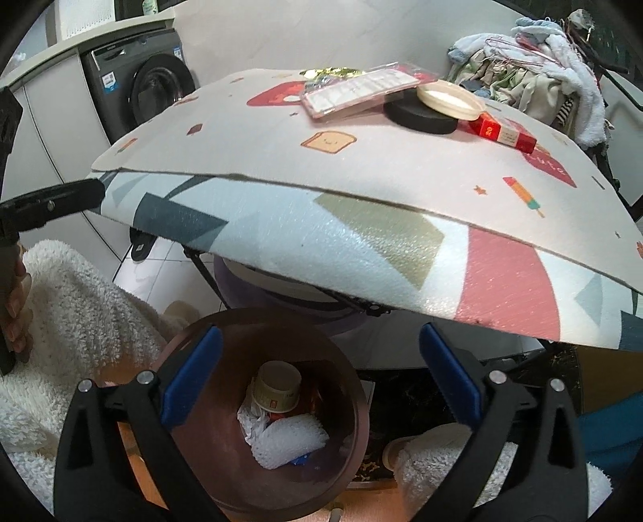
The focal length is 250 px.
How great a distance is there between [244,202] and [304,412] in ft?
1.150

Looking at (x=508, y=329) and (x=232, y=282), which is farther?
(x=232, y=282)

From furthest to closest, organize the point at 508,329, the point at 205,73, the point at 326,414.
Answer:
the point at 205,73, the point at 326,414, the point at 508,329

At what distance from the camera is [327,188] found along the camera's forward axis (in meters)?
0.166

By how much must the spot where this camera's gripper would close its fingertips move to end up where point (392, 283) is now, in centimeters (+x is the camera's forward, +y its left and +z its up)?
(0.1, -3.7, 2.3)

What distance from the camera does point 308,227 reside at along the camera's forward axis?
0.150 meters

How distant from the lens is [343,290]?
13.6cm

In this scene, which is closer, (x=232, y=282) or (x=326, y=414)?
(x=326, y=414)

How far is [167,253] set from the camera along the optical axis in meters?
0.808

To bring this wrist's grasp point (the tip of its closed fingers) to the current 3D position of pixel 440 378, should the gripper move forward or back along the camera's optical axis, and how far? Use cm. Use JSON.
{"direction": "back", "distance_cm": 4.7}

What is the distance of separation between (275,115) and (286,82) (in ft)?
0.707

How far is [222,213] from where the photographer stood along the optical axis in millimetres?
164

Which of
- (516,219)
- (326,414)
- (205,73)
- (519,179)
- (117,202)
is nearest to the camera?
(516,219)

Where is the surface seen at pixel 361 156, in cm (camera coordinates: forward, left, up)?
(19.1, -3.3, 8.4)

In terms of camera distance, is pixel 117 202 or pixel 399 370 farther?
pixel 399 370

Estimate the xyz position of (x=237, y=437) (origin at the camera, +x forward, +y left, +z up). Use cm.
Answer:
(31.7, 14.1, -30.3)

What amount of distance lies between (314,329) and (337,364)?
1.92 inches

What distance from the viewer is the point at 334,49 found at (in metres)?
0.862

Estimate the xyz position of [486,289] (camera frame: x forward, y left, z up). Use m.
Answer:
(0.118, -0.094, -0.019)

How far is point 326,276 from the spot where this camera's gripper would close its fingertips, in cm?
2.8

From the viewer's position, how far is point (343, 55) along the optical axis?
34.91 inches

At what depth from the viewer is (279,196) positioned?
0.548 ft

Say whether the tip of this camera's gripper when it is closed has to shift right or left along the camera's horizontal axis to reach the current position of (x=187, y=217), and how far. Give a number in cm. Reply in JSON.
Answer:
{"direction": "left", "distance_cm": 10.4}

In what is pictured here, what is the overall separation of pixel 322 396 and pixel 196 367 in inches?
13.49

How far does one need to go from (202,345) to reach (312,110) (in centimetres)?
25.5

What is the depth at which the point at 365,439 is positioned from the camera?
19.0 centimetres

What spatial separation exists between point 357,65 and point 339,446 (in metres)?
1.366
